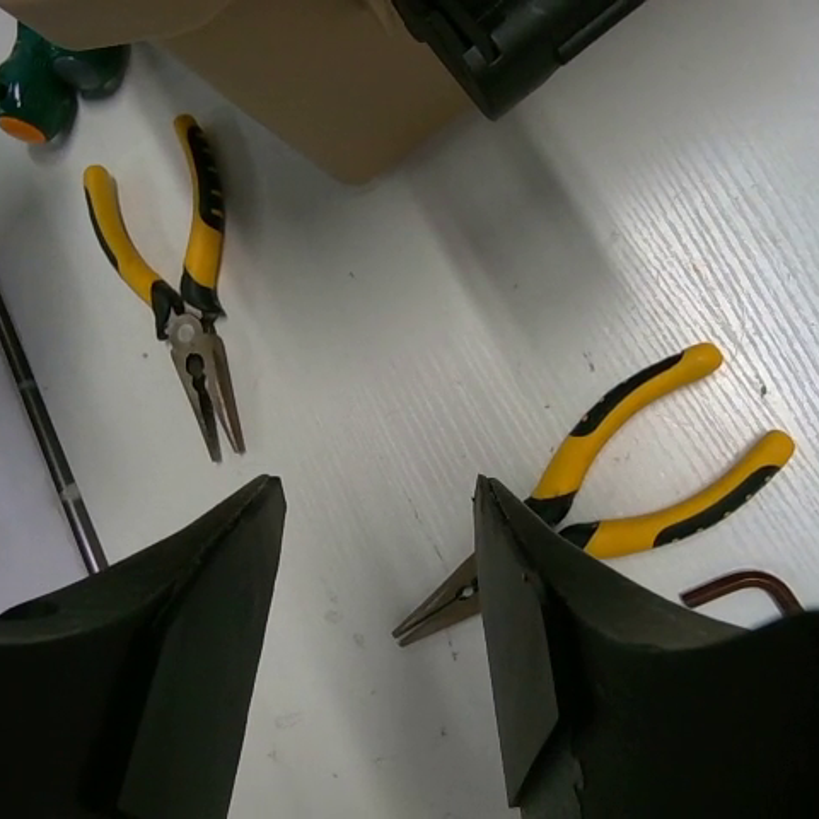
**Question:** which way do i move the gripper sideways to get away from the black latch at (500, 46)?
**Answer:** Left.

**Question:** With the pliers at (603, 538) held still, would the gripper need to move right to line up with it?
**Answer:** Yep.

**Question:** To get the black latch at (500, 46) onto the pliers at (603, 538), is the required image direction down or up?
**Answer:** Down.

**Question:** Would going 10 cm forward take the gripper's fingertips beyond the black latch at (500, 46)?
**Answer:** Yep.

